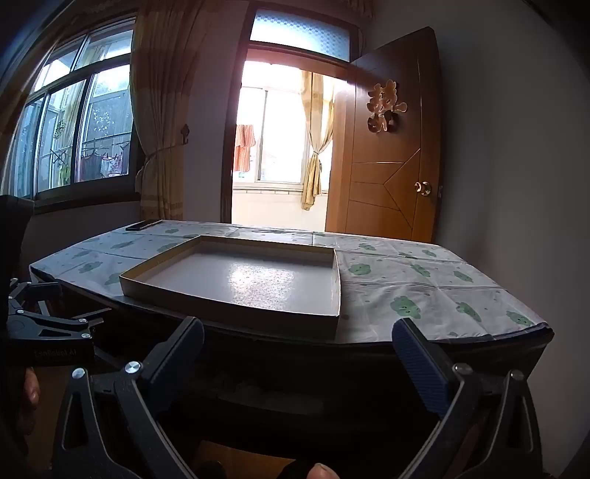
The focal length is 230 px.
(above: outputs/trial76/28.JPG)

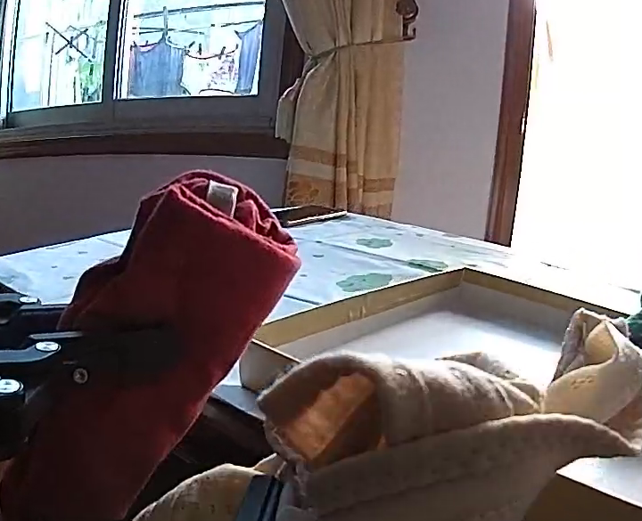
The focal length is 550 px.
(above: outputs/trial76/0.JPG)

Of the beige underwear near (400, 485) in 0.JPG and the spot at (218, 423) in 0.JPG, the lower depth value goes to the beige underwear near (400, 485) in 0.JPG.
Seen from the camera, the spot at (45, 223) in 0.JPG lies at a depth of 162 cm.
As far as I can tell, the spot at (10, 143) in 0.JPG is 164 cm from the camera.
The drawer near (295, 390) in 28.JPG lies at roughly 21 cm from the camera.
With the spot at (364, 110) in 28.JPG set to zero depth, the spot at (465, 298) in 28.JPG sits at -101 cm.
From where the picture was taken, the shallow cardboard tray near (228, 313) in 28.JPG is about 22 cm away.
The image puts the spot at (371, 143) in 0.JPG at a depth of 127 cm.
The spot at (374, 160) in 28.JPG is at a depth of 132 cm.
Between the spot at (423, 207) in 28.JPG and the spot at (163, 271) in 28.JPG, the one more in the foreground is the spot at (163, 271) in 28.JPG.
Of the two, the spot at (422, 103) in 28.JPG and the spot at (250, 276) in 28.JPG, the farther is the spot at (422, 103) in 28.JPG.
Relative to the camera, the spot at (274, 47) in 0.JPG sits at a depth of 136 cm.
